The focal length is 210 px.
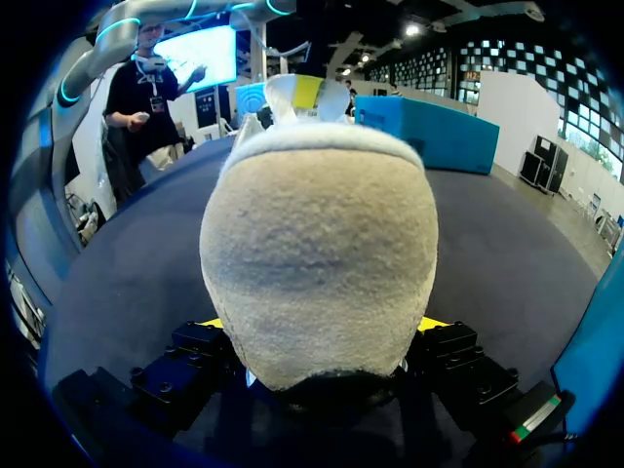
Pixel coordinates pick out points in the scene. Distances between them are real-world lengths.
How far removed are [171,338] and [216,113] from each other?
4724 millimetres

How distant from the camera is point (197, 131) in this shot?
11.280 ft

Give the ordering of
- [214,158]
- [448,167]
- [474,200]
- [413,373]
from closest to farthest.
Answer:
1. [413,373]
2. [474,200]
3. [448,167]
4. [214,158]

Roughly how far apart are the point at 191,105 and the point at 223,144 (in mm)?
4251

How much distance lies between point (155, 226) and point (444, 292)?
0.36m

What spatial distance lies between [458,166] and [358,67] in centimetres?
633.0

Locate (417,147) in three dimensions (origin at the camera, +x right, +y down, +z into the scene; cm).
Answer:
(18.3, -18.2, 34.9)

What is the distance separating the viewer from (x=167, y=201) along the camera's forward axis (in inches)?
11.18

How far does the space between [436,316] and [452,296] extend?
1.04 inches

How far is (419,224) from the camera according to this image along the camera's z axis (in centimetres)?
5.3

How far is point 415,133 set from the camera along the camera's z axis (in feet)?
1.08

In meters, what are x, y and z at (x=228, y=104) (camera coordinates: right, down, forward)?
(-2.186, -3.042, 3.520)

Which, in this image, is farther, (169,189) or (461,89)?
(461,89)

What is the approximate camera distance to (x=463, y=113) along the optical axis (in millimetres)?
299

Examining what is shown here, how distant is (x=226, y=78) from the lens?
4.038 feet

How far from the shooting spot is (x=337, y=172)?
4.8cm

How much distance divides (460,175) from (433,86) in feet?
21.04

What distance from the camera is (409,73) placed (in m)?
4.17

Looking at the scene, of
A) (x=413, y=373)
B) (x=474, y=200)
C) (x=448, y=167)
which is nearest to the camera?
(x=413, y=373)

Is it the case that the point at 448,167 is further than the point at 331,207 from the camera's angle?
Yes

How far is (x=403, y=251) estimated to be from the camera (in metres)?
0.05

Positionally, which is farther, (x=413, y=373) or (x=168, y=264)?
(x=168, y=264)

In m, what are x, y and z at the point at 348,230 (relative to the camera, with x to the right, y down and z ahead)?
(0.006, -0.002, 0.049)
